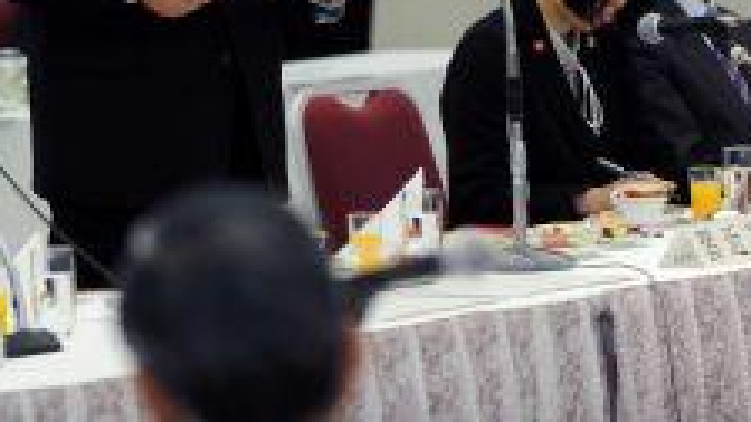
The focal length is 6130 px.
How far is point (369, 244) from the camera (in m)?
8.38
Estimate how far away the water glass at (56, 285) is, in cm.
778.9
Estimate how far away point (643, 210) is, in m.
9.20
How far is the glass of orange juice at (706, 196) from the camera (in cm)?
917.3
